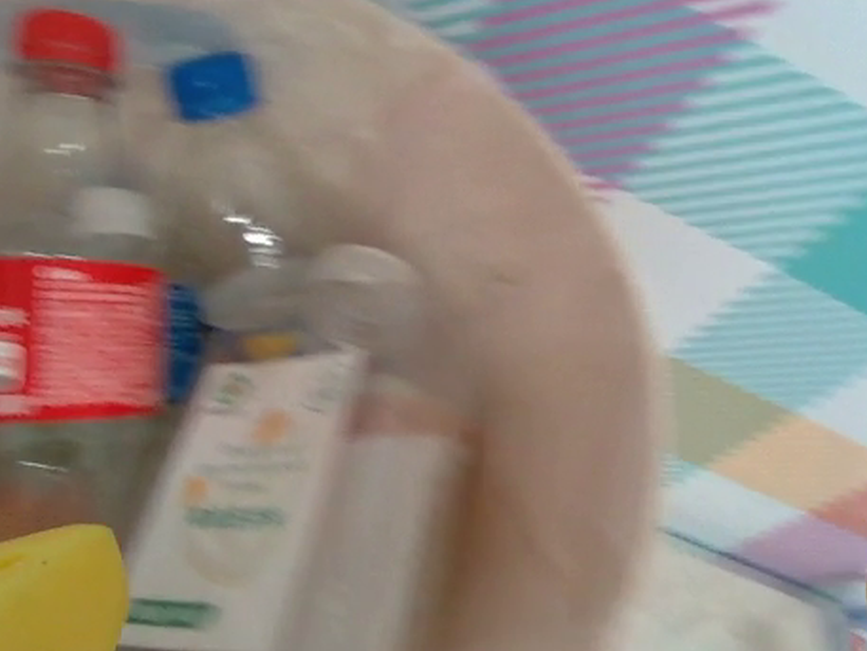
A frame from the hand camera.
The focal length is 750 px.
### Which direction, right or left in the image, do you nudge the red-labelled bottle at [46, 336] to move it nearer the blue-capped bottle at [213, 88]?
right

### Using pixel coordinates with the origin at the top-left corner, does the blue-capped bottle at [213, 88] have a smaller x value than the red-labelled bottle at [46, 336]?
no

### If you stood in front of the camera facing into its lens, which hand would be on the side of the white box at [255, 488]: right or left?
right

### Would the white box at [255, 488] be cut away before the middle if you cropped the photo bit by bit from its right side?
no

